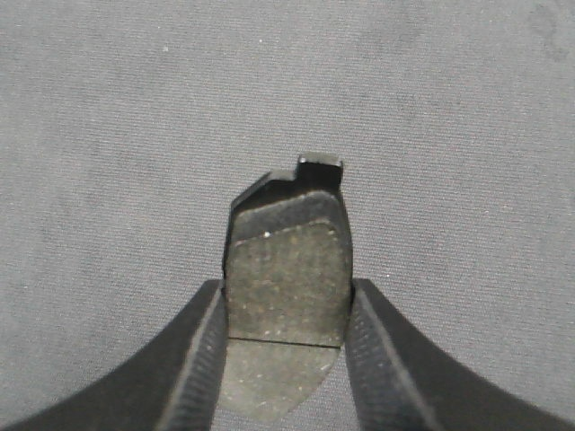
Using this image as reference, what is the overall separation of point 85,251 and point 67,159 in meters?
0.070

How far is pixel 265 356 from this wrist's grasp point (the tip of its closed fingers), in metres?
0.017

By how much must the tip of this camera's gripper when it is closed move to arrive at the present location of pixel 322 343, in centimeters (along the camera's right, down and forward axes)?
(1.0, 1.0, 0.5)

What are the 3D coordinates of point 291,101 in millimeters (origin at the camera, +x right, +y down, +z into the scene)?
(3, -72, 321)

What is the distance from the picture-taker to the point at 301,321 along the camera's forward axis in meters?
0.122

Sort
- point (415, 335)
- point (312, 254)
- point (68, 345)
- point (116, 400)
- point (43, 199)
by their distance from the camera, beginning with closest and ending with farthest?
point (116, 400)
point (415, 335)
point (312, 254)
point (68, 345)
point (43, 199)

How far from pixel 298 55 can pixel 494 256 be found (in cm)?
19.4

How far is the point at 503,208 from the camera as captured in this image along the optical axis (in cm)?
29.4

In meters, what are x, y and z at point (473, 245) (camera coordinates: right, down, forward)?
(0.122, 0.029, 0.291)

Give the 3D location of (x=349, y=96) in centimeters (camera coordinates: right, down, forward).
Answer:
(4.5, -7.5, 31.9)

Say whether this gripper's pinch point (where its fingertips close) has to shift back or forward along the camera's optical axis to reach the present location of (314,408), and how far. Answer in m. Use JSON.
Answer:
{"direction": "forward", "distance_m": 0.159}

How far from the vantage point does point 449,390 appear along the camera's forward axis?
6.9cm

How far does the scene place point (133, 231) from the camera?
0.309 m

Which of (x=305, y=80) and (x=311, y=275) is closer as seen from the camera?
(x=311, y=275)

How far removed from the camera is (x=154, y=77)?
1.088 ft

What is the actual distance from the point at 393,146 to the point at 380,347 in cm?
23.9

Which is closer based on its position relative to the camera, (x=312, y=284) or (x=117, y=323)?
(x=312, y=284)

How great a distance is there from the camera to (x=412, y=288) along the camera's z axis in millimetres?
289

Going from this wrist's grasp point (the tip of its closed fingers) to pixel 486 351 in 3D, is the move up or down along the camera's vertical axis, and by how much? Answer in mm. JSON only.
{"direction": "down", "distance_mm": 64}

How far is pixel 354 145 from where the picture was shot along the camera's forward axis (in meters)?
0.311

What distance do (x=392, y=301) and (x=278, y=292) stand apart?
0.188 m

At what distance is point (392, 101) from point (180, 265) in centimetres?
18.7

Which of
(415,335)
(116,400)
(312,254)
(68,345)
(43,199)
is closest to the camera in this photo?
(116,400)

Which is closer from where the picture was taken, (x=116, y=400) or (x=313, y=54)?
(x=116, y=400)

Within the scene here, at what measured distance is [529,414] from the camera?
0.061 metres

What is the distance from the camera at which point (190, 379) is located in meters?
0.077

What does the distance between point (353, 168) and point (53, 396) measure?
25.0 cm
